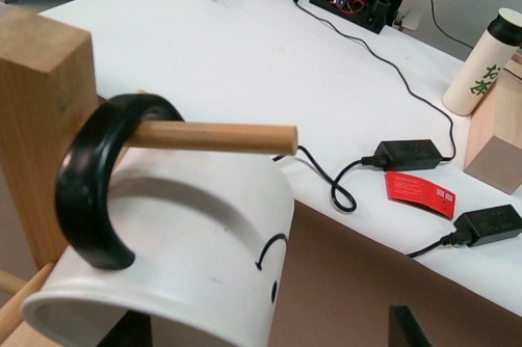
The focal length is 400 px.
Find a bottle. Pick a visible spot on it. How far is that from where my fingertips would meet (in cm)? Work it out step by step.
Where the fingertips would meet: pixel (272, 316), depth ~ 16.4 cm
Bottle: pixel (503, 35), depth ~ 73.1 cm
Ahead = object depth - fingertip depth = 73.1 - 16.4 = 56.7 cm
Right of the fingertips ~ 38.7 cm
Down from the fingertips ~ -29.8 cm
Straight-line distance = sqrt(ahead**2 + right**2 + down**2) = sqrt(56.7**2 + 38.7**2 + (-29.8)**2) = 74.8 cm
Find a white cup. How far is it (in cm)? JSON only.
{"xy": [203, 217], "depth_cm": 15.0}
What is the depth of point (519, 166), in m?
0.67
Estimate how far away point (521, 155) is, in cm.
66.0
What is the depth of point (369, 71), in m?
0.87
